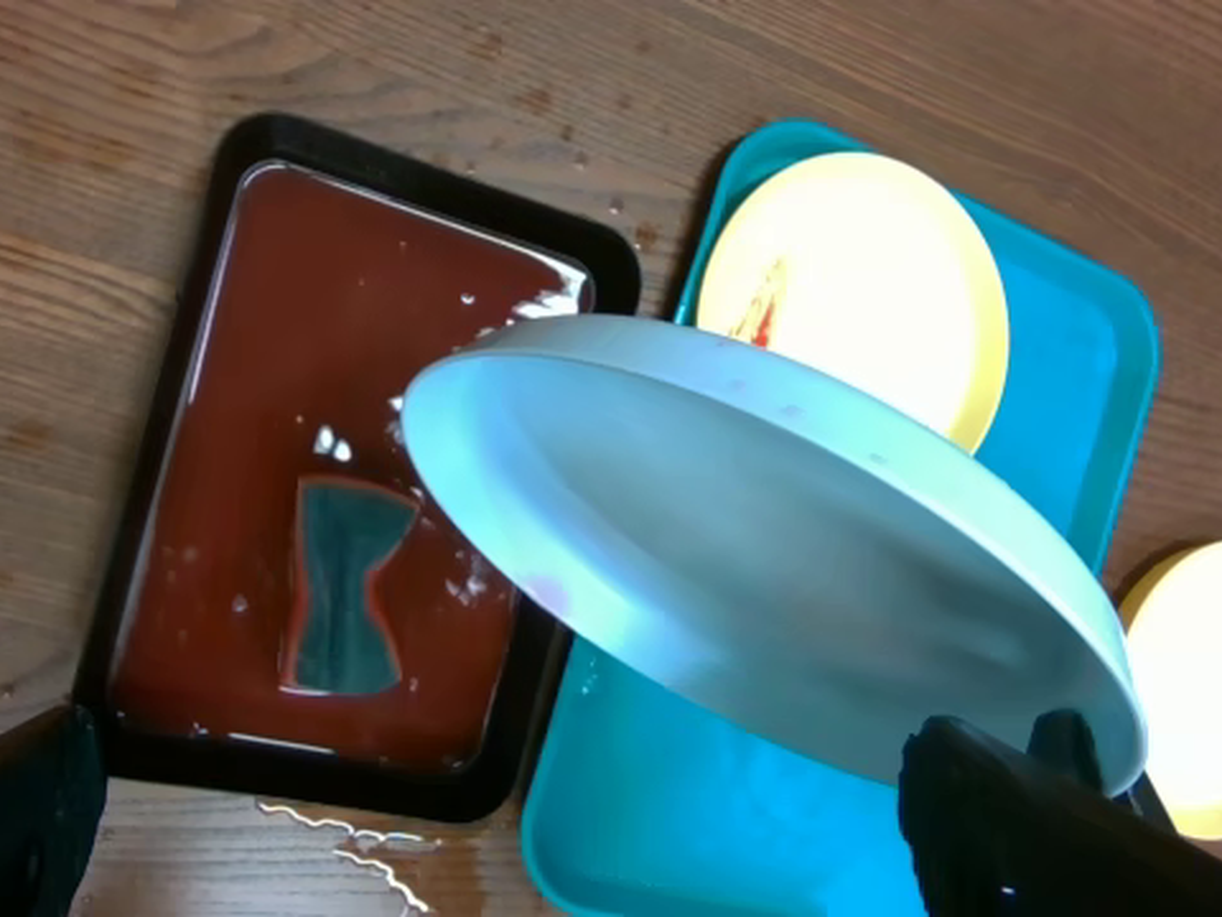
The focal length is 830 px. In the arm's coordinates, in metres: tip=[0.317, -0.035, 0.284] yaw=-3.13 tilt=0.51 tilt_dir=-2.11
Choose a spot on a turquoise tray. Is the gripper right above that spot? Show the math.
Turquoise tray: at (686, 818)
Where the gripper would land: (323, 518)
Error right in the image ≈ 0.185 m
Error up in the image ≈ -0.159 m
Image right, in the arm's axes = (cos(yaw), sin(yaw)) = (cos(-3.13), sin(-3.13)) = (-1.000, -0.012)
Image up, in the arm's axes = (-sin(yaw), cos(yaw)) = (0.012, -1.000)
Move = error right × image right + error up × image up = 0.185 × (-1.000, -0.012) + (-0.159) × (0.012, -1.000) = (-0.187, 0.157) m
Goal = tip + move = (0.317, -0.035) + (-0.187, 0.157) = (0.130, 0.122) m
Distance to move = √((-0.187)² + 0.157²) = 0.244 m
Lined up (within 0.02 m)? 0.244 ≥ 0.02, so no
